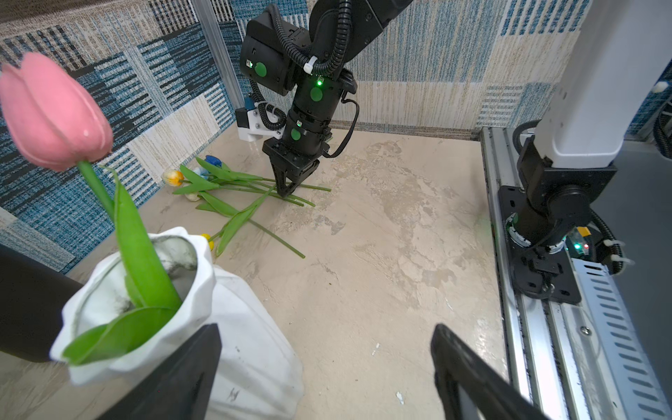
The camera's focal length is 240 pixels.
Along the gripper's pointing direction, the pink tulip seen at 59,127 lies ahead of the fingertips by 42 mm.
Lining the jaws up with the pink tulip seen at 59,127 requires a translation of 110 mm left and 70 mm up.
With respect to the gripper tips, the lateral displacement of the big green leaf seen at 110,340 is 78 mm left.
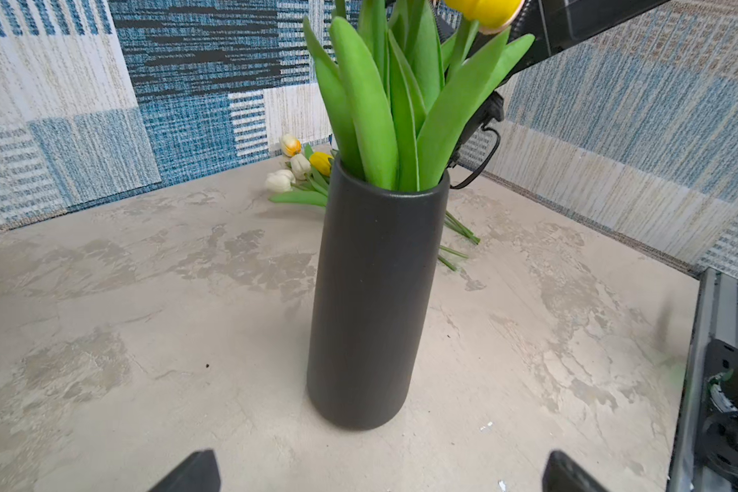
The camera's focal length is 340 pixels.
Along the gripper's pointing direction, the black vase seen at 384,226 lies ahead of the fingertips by 112 mm.
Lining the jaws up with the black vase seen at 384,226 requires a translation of 6 mm right and 28 mm up.
